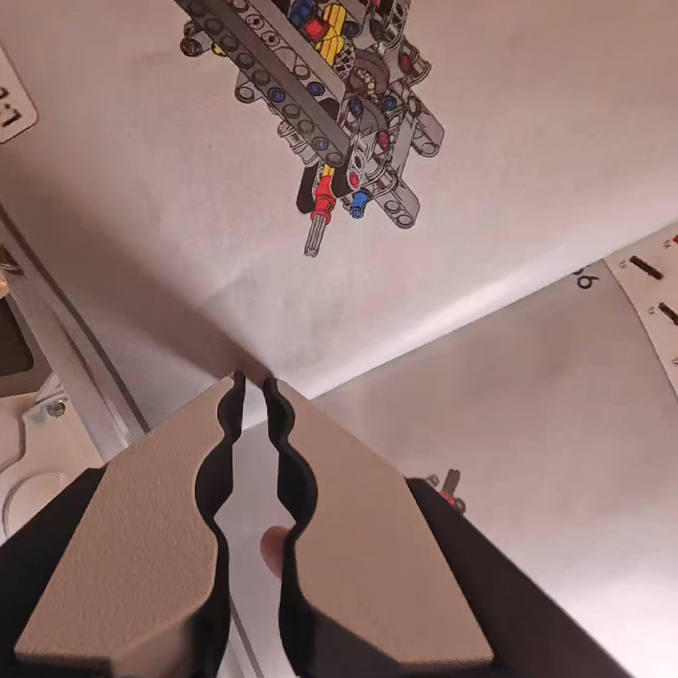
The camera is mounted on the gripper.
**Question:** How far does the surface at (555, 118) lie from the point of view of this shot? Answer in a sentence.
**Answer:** Measured from the camera, the surface at (555, 118) is 14.5 centimetres away.

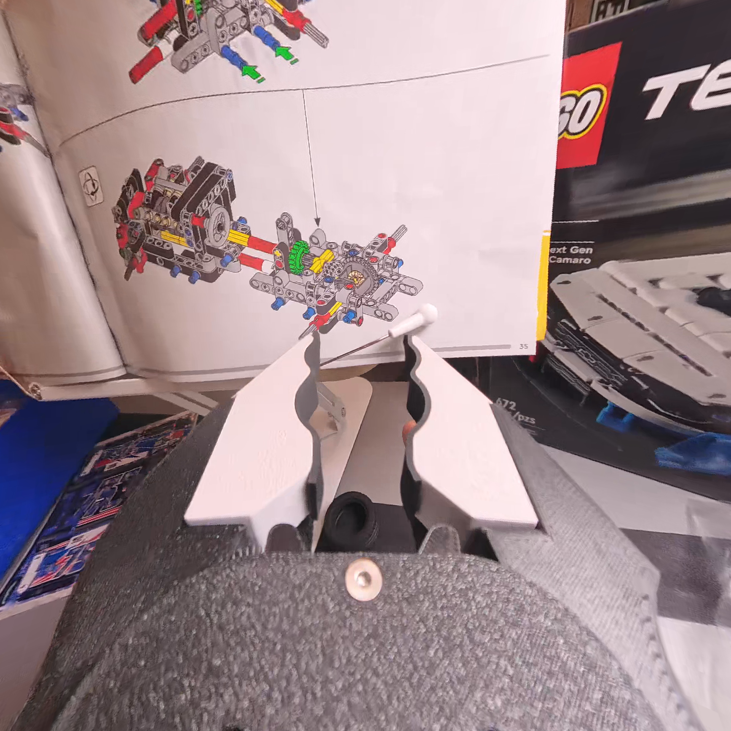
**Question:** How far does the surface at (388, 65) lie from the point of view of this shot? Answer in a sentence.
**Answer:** Measured from the camera, the surface at (388, 65) is 12.4 centimetres away.

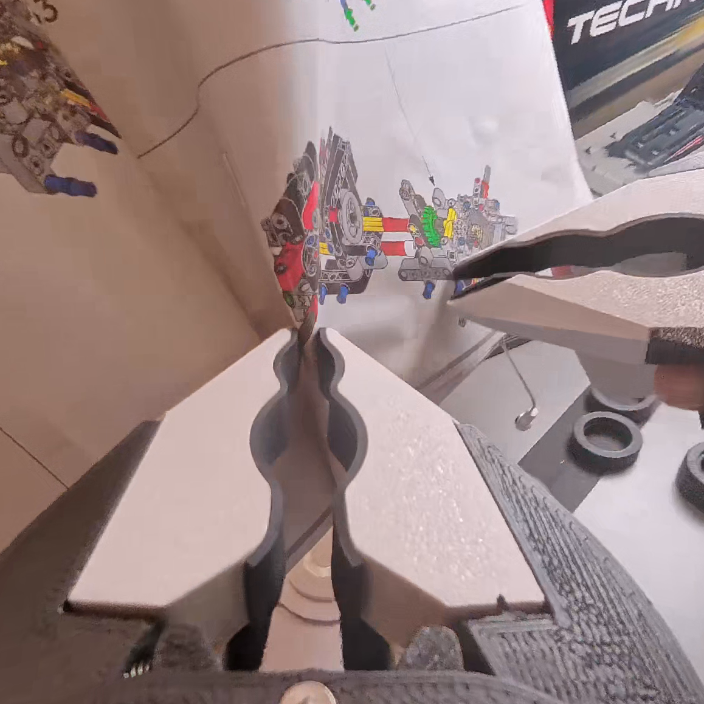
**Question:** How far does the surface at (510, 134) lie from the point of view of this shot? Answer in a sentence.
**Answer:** Measured from the camera, the surface at (510, 134) is 23.6 centimetres away.

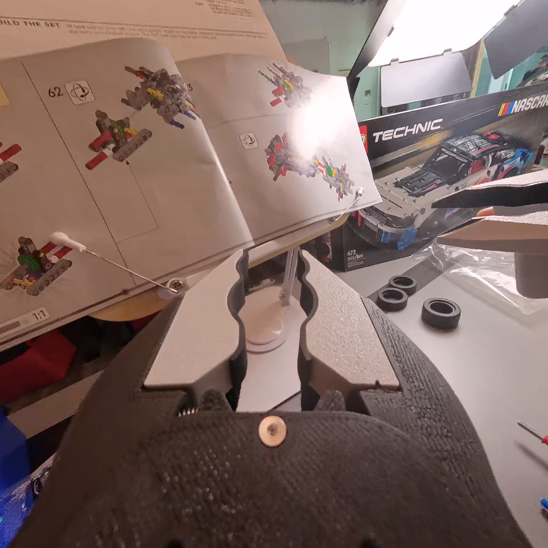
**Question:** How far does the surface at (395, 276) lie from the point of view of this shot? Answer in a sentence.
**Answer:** Measured from the camera, the surface at (395, 276) is 40.8 centimetres away.

